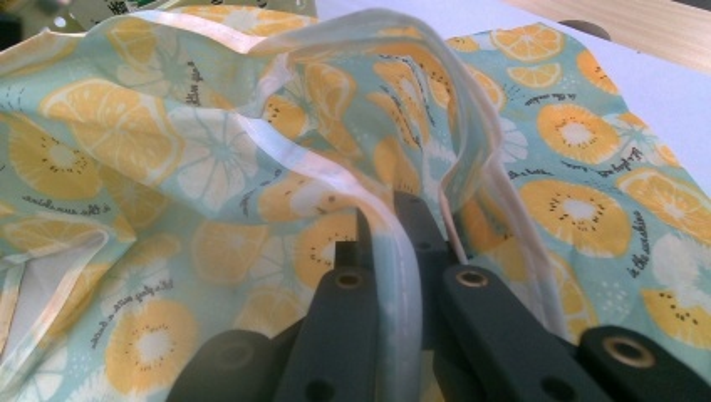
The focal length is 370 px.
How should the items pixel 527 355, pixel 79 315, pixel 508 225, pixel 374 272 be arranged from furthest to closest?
pixel 79 315 → pixel 508 225 → pixel 374 272 → pixel 527 355

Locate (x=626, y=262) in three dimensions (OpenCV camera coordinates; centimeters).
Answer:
(13.4, 3.1, 17.9)

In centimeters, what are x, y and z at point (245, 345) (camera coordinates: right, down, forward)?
(-1.8, 2.4, 6.0)

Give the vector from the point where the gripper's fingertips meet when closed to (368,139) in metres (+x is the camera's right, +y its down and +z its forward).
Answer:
(-0.003, -0.036, 0.063)

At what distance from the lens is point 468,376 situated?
0.06 metres

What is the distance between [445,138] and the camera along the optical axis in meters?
0.17

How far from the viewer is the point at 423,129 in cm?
16.6

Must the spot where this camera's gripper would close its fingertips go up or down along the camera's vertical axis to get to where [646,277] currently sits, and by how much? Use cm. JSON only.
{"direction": "down", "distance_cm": 3.1}

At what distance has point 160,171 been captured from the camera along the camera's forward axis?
16.8cm

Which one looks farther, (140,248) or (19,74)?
(140,248)

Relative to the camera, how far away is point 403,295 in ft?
0.25

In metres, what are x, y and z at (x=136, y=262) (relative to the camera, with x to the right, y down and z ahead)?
(-0.134, 0.038, 0.222)

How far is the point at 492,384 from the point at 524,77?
9.83 inches

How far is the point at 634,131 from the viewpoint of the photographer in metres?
0.22

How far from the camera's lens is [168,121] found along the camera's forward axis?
0.508ft

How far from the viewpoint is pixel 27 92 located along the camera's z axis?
0.537 feet

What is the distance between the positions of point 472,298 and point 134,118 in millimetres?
161

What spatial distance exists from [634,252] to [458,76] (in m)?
0.13

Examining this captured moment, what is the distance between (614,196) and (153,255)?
27.0cm

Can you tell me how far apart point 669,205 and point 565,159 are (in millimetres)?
56

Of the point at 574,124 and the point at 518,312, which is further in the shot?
the point at 574,124

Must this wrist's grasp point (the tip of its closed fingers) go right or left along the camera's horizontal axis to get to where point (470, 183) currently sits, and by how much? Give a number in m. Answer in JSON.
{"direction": "right", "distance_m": 0.041}

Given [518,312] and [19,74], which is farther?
[19,74]

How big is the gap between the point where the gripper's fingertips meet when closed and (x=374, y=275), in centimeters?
3.3

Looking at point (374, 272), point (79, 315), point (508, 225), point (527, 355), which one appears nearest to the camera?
point (527, 355)

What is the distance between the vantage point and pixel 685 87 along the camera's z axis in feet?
0.75

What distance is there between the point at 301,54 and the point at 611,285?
18.5 cm
